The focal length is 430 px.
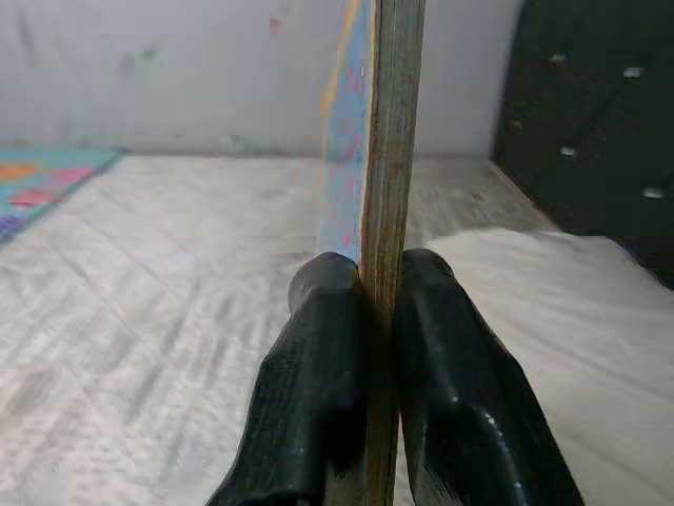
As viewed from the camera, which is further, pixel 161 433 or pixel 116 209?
pixel 116 209

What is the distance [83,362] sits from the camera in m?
0.617

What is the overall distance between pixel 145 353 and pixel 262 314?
186mm

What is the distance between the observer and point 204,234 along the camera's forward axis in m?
0.948

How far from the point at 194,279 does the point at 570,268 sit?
2.045 feet

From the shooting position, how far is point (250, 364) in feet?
2.036

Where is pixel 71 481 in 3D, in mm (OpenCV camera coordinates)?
(-294, 253, 470)

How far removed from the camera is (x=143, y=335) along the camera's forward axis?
0.666m

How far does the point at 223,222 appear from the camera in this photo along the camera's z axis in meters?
1.000

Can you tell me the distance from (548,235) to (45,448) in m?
0.743

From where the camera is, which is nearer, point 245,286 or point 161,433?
point 161,433

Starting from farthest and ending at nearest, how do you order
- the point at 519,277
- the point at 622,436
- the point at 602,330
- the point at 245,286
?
the point at 245,286 > the point at 519,277 > the point at 602,330 > the point at 622,436

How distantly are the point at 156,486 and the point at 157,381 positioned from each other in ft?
0.510

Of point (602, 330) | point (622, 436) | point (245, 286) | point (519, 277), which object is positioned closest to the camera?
point (622, 436)

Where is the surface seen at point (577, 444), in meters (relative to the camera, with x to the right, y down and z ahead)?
(0.211, 0.172, 0.379)

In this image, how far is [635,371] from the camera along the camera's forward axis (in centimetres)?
41.5

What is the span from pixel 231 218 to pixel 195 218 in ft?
0.277

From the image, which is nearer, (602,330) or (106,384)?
(602,330)

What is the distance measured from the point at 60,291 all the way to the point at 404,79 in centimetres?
86.1

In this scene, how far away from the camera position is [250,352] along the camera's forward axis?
25.20 inches

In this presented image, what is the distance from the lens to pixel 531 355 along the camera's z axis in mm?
461

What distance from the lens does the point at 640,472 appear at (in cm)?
34.8

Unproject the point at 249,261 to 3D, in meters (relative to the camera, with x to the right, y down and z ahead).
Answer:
(-0.180, 0.025, 0.855)
